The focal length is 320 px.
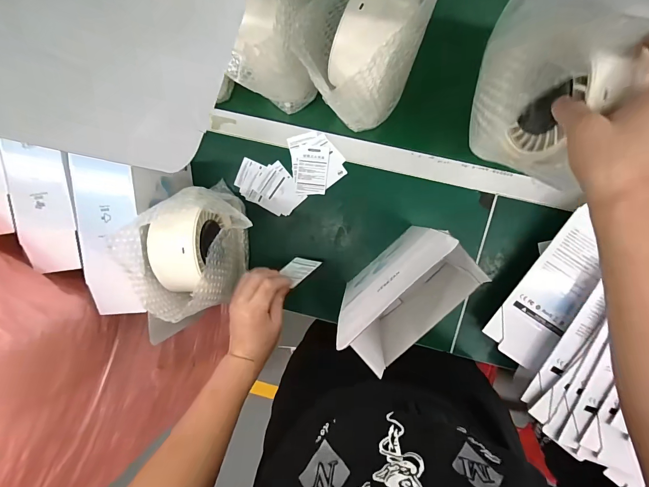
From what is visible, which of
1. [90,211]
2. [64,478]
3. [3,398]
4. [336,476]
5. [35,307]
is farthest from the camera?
[64,478]

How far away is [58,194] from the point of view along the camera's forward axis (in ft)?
1.568

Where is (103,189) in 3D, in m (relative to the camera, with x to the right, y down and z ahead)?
(-0.310, -0.075, 0.466)

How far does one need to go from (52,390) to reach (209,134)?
44.8cm

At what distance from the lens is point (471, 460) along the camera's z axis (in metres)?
0.269

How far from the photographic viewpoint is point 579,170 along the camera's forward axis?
0.298 m

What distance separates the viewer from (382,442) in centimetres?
28.5

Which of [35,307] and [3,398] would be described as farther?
[35,307]

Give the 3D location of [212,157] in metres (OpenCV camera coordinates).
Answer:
(-0.204, -0.157, 0.602)

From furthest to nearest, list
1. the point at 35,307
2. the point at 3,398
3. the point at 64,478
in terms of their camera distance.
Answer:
the point at 64,478 > the point at 35,307 > the point at 3,398

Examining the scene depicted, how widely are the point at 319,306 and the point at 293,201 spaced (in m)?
0.214

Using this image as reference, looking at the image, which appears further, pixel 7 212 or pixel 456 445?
pixel 7 212

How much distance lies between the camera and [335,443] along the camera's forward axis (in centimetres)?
29.1

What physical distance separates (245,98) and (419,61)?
32.2 centimetres

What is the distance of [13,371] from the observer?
1.264ft

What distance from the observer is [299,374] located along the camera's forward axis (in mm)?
596

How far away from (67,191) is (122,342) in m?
0.268

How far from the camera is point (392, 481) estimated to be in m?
0.241

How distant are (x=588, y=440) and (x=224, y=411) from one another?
1.844ft

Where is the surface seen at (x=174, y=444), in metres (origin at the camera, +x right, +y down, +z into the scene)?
(-0.160, 0.216, 0.350)

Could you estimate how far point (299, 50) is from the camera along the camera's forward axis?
1.421 ft

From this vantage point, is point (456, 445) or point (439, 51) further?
point (439, 51)

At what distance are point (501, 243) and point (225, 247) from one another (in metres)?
0.471
